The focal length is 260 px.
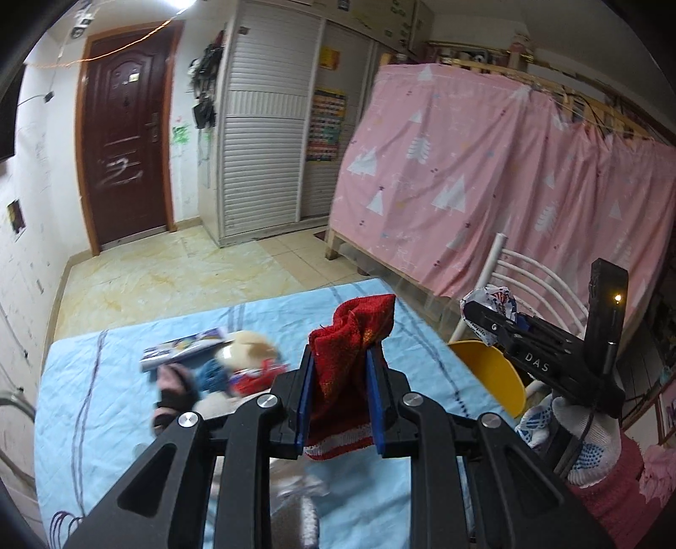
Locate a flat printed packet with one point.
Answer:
[186, 348]

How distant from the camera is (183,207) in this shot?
207.6 centimetres

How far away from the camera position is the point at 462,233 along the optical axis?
1.22 metres

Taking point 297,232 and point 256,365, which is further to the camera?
point 297,232

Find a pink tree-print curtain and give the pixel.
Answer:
(486, 190)

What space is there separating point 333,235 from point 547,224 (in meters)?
1.44

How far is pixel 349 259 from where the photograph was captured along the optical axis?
1.97m

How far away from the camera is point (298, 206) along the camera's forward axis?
225.5 centimetres

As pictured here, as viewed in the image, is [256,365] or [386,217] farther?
[386,217]

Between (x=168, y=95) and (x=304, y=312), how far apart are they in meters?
2.35

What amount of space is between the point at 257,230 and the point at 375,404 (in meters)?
2.21

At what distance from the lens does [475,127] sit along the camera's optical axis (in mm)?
1054

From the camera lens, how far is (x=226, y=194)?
1742 millimetres

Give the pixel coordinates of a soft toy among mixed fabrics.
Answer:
[236,371]

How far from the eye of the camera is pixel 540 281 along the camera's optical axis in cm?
51.3

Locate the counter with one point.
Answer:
[105,401]

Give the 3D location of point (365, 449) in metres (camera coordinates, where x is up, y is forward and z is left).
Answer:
(-0.157, 0.216, -0.025)

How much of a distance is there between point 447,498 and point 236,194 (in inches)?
81.78

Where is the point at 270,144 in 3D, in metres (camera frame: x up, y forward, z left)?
(1.101, 1.735, 0.530)

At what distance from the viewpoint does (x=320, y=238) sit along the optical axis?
91.51 inches

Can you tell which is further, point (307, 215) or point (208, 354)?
point (307, 215)

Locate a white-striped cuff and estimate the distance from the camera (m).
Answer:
[343,443], 0.097 m
